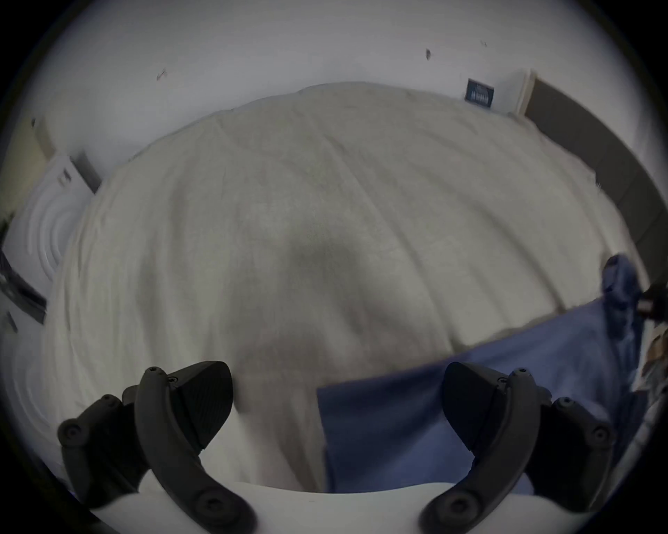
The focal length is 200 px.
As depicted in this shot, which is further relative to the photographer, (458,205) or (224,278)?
(458,205)

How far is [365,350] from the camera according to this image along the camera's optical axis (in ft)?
0.320

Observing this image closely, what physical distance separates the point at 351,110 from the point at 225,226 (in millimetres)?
303

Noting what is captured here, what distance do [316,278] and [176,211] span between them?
17.9cm

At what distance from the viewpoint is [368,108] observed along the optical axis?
287mm

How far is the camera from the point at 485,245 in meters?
0.129

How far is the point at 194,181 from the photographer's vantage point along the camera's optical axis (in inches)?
7.46

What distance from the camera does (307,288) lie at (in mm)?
116

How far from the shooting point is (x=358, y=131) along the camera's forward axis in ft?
0.736

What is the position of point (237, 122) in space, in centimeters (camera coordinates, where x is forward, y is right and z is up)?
(29.2, -19.1, 28.7)

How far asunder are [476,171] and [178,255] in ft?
1.074

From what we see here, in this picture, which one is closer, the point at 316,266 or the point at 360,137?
the point at 316,266

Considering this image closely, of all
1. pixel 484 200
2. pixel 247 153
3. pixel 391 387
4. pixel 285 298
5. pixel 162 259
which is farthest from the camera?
pixel 247 153

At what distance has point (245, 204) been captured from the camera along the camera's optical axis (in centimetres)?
15.7

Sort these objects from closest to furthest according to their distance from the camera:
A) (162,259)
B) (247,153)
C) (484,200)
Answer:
(162,259)
(484,200)
(247,153)

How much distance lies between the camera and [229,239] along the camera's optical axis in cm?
13.8

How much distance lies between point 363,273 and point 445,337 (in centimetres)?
6.3

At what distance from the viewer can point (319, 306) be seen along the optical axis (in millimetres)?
111

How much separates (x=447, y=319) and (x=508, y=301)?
5.8 cm

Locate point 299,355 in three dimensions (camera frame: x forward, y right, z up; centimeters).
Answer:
(9.8, -1.8, -4.7)

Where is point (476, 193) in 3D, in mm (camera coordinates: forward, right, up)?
(162, 147, 76)

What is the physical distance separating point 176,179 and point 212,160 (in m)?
0.060
